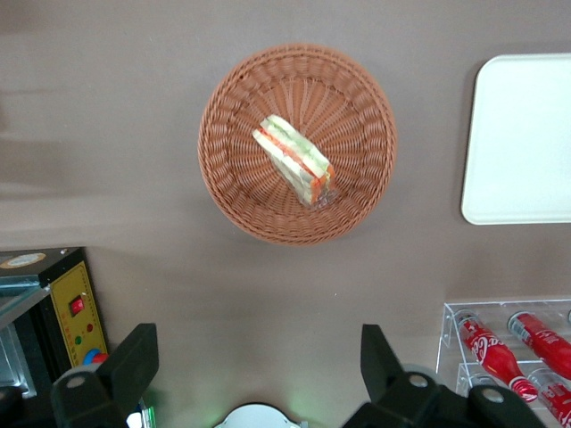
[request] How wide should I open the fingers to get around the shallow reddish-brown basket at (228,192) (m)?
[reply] 0.288 metres
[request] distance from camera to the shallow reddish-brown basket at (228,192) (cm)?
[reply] 55.0 centimetres
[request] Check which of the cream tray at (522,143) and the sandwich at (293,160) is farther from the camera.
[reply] the cream tray
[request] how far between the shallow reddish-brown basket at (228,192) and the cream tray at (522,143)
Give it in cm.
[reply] 47.9 centimetres
